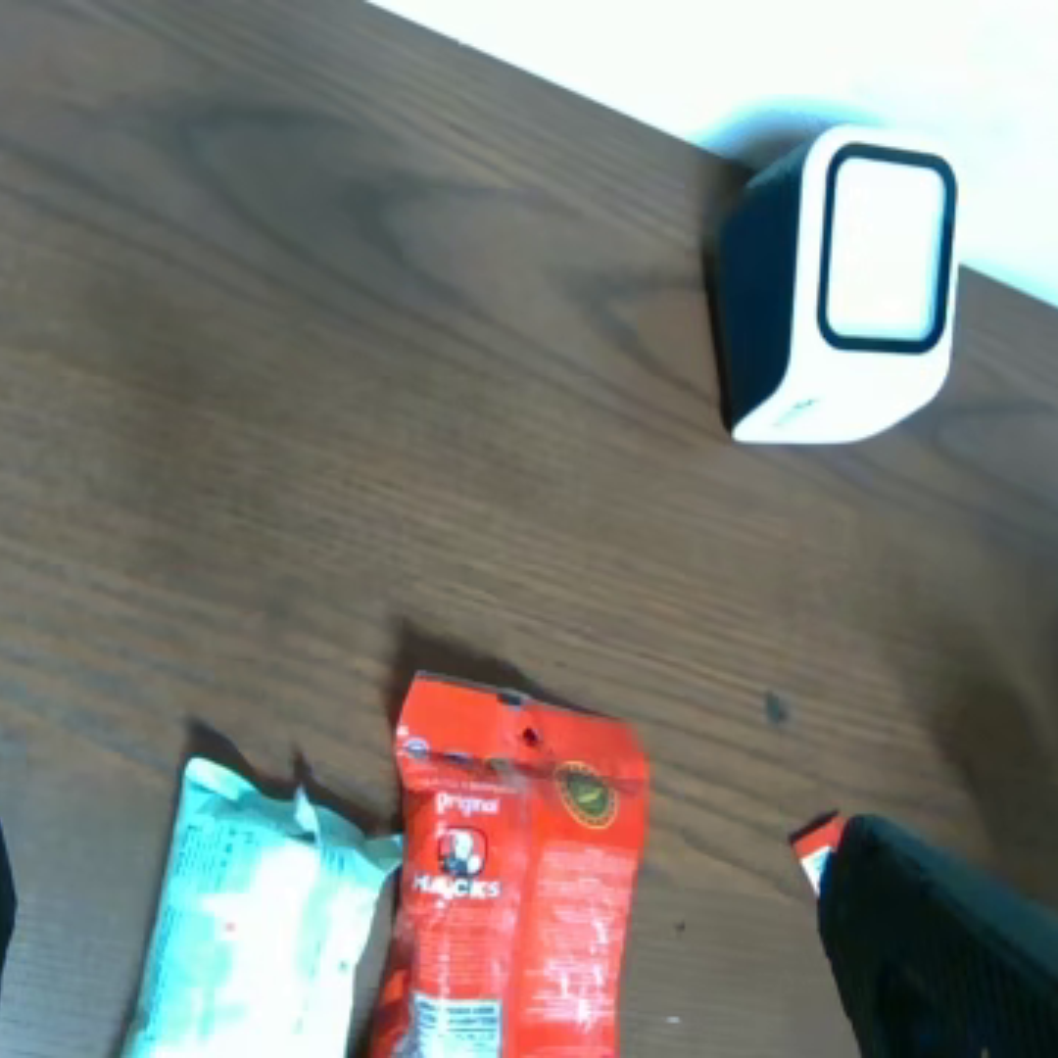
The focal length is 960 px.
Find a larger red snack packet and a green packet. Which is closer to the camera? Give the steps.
Larger red snack packet: pixel (524, 768), depth: about 35.4 cm
Green packet: pixel (274, 865), depth: about 31.8 cm
Comparison: 31.8 < 35.4
Closer: green packet
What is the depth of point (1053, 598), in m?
0.503
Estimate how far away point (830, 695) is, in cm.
44.3
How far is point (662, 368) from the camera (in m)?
0.449
